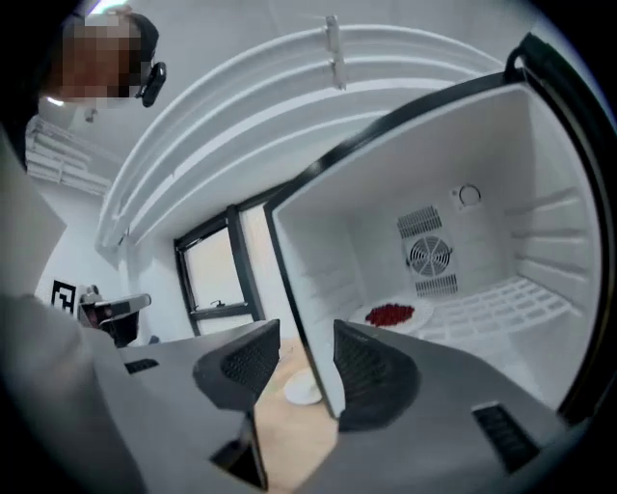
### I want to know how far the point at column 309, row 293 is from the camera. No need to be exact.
22 centimetres

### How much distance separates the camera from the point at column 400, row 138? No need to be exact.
11 centimetres

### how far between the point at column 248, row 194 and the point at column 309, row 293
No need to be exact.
111 centimetres

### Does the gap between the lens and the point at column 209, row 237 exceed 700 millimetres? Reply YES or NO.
YES

